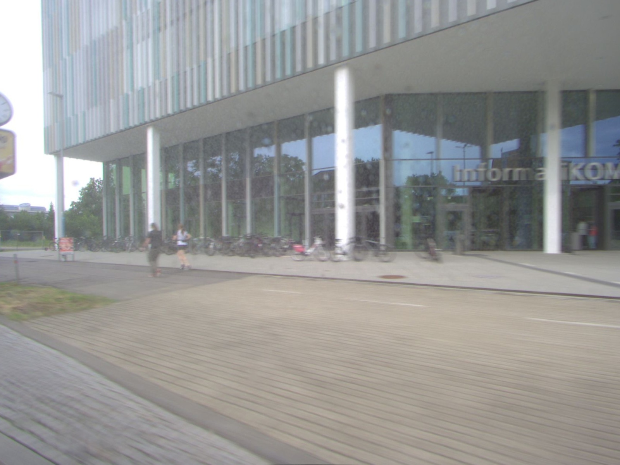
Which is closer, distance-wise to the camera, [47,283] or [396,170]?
[47,283]

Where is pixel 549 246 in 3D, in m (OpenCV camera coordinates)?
(11.33, 0.63, 17.99)

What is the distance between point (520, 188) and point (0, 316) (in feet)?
72.7

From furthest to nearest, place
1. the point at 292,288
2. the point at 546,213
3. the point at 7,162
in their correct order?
the point at 546,213 → the point at 7,162 → the point at 292,288

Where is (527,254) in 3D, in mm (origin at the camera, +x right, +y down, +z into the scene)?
(10035, 963, 17565)

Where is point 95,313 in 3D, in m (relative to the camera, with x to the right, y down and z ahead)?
(-4.04, 1.47, 7.15)

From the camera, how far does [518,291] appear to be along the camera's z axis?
818 centimetres

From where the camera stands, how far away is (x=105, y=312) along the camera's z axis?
7.20 m

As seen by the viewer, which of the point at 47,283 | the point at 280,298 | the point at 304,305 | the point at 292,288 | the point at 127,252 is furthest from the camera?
the point at 127,252

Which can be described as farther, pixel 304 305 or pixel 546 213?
pixel 546 213

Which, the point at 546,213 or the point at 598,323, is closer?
the point at 598,323

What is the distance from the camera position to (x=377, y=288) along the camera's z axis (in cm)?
897

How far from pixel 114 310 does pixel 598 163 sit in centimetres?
2214

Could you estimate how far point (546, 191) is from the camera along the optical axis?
18.0m

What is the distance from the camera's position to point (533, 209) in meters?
20.5

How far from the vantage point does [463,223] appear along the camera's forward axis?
19449 mm

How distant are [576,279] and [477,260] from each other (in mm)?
5241

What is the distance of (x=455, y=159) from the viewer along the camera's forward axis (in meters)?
19.5

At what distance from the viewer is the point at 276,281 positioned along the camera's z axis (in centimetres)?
1047

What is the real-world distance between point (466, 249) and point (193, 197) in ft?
65.0

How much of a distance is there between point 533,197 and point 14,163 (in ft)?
73.9

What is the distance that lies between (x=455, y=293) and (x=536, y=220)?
1416cm

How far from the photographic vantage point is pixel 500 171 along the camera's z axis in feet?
63.3
